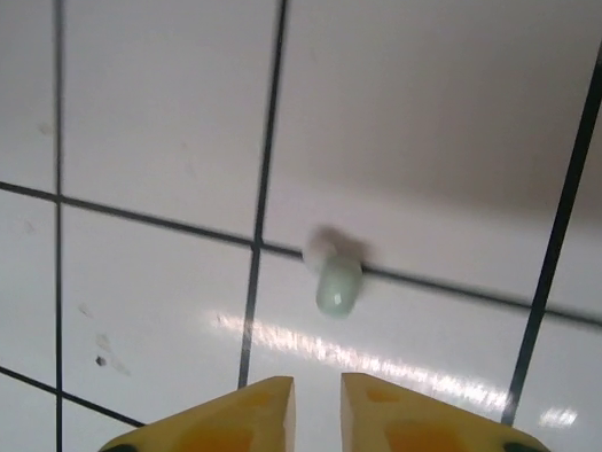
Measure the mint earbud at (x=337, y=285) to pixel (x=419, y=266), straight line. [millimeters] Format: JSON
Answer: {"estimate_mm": 29}
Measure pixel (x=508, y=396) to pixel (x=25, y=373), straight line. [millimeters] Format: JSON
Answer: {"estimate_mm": 230}
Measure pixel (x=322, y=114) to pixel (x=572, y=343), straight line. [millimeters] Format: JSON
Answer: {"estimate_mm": 110}
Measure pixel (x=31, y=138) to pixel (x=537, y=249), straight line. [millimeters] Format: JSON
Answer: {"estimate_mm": 211}
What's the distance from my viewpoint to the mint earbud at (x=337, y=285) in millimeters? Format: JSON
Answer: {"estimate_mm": 159}
